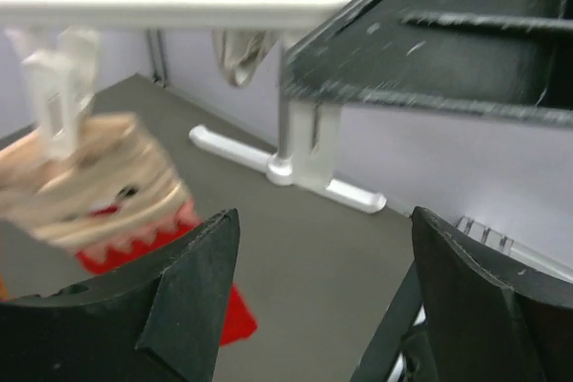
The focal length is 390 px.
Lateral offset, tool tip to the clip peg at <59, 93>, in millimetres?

Left by 95 millimetres

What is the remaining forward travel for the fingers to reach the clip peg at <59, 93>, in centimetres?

Approx. 2.6 centimetres

